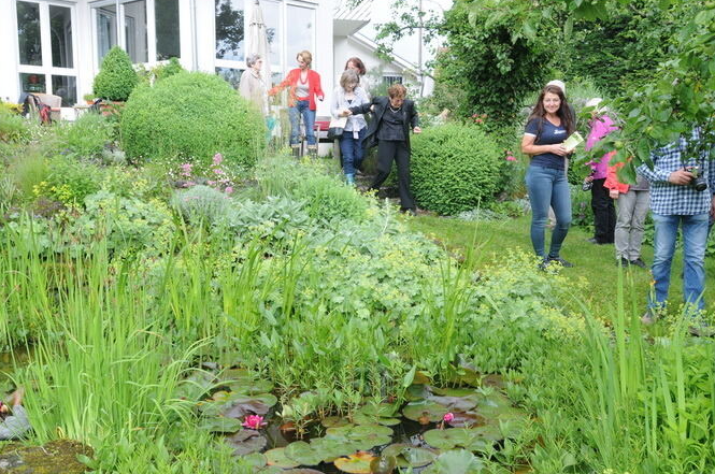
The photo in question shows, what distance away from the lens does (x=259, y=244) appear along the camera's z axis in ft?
15.1

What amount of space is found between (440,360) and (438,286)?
89 cm

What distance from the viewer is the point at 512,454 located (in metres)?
2.45

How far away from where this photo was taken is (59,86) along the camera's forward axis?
620 inches

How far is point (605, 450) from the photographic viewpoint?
7.17ft

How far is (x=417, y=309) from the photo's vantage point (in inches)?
148

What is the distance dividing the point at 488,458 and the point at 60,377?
148cm

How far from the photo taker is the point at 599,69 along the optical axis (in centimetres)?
2058

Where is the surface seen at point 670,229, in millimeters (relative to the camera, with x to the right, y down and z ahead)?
(2093, -50, 4826)

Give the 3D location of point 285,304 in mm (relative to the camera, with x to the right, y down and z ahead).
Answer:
(-361, 340, 3577)

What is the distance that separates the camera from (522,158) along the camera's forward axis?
1151cm

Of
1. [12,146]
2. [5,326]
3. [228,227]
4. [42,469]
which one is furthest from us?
[12,146]

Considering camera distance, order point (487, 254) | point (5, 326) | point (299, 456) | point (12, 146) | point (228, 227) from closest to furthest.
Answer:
point (299, 456)
point (5, 326)
point (228, 227)
point (487, 254)
point (12, 146)

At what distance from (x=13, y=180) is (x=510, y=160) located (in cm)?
719

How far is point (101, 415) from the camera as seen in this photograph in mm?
2418

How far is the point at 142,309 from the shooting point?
124 inches

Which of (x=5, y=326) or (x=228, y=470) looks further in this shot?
(x=5, y=326)

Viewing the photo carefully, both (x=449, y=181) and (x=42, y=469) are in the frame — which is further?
(x=449, y=181)

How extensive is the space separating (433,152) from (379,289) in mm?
6574

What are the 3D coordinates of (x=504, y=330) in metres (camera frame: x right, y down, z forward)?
(0.73, 0.46, 3.56)

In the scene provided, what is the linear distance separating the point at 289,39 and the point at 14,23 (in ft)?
19.0

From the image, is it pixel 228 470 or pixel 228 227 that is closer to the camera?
pixel 228 470

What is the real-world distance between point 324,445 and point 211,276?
1.39m
